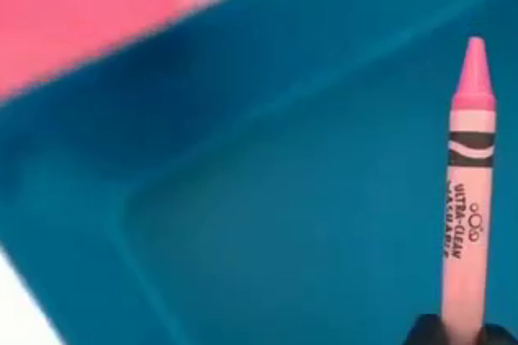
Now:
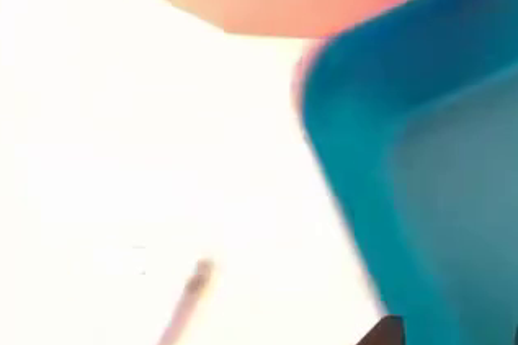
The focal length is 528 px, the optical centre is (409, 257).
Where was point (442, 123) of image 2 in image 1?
[164, 179]
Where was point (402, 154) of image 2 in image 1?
[125, 213]
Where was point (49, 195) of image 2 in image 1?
out of view
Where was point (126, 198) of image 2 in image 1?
out of view
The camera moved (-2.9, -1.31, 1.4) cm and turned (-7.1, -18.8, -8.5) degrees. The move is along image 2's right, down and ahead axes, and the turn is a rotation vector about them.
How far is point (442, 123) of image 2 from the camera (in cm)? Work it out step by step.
In image 1: (164, 179)
Lens distortion: small
Corrected for the turn = (164, 179) rotated by (7.1, 18.8, 8.5) degrees = (366, 99)
Disparity in x = 366 - 442 = -76 px
Pixels from centre = 366 - 409 = -43 px
Depth = (focal length * move right - pixels from centre * move ahead) / disparity = (528 * (-2.9) - (-43) * 1.4) / (-76) = (-1531.2 - (-60.2)) / (-76) = -1471 / (-76) = 19.4 cm
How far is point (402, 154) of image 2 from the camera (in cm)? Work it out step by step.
In image 1: (125, 213)
Lens distortion: small
Corrected for the turn = (125, 213) rotated by (7.1, 18.8, 8.5) degrees = (330, 128)
Disparity in x = 330 - 402 = -72 px
Pixels from centre = 330 - 409 = -79 px
Depth = (focal length * move right - pixels from centre * move ahead) / disparity = (528 * (-2.9) - (-79) * 1.4) / (-72) = (-1531.2 - (-110.6)) / (-72) = -1420.6 / (-72) = 19.7 cm
